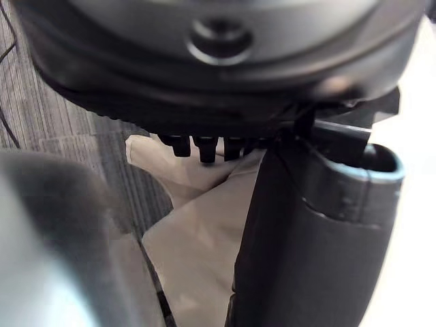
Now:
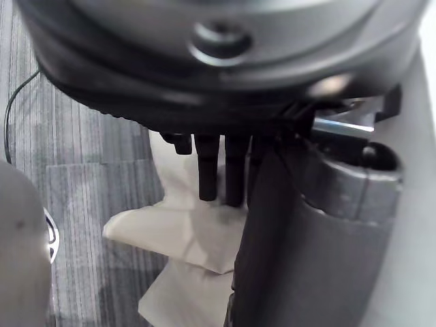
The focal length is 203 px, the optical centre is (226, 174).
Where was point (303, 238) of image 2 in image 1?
on the gripper
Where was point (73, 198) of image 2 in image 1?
hidden
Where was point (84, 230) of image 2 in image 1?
hidden
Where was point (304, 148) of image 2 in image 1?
on the gripper
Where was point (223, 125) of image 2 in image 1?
on the gripper
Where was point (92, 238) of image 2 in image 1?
hidden
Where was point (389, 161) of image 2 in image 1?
on the gripper
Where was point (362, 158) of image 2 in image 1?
on the gripper
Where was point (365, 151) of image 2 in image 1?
on the gripper
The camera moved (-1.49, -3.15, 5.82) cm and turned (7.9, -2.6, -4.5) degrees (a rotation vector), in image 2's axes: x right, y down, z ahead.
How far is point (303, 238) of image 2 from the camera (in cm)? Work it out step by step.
Same point in image 1: it moves with the camera, so can't triangulate
Depth: about 4.9 cm
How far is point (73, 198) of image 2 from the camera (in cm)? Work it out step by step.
Same point in image 1: hidden, so can't triangulate
Depth: about 49.6 cm
